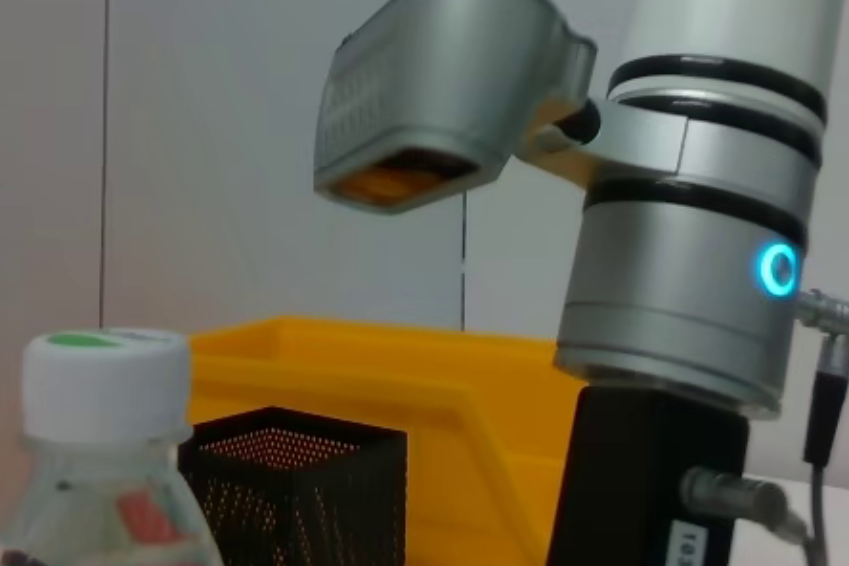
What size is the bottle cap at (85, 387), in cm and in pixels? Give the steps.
True span: about 3.2 cm
Opposite edges: (23, 387), (188, 387)
Span in the image = 188 - 23 = 165 px
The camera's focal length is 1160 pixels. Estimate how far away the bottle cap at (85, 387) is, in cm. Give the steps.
Depth = focal length * true span / span in the image = 1160 * 3.2 / 165 = 22.5 cm
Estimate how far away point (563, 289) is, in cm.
92.5
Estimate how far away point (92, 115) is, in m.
0.622
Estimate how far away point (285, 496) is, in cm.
40.1
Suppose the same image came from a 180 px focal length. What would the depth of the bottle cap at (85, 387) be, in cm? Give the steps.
Depth = focal length * true span / span in the image = 180 * 3.2 / 165 = 3.5 cm
